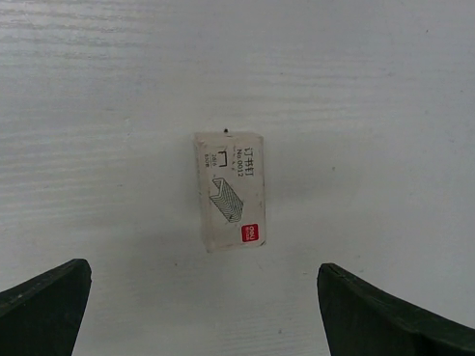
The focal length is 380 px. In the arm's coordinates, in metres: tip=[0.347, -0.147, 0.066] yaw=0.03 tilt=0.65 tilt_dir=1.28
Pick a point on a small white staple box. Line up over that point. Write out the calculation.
Small white staple box: at (231, 191)
Spot straight below the gripper: (183, 235)
Gap right in the picture: about 0.021 m
Gap up in the picture: about 0.025 m
Picture right, in the arm's axes = (cos(yaw), sin(yaw)) = (cos(0.03), sin(0.03)) = (1.000, 0.030)
Picture up, in the arm's axes = (-sin(yaw), cos(yaw)) = (-0.030, 1.000)
Move = gap right * picture right + gap up * picture up = 0.021 * (1.000, 0.030) + 0.025 * (-0.030, 1.000) = (0.020, 0.026) m
Target = tip + move = (0.347, -0.147) + (0.020, 0.026) = (0.367, -0.121) m
Distance to move = sqrt(0.020^2 + 0.026^2) = 0.033 m
Already lined up (within 0.02 m)? 0.033 >= 0.02, so no
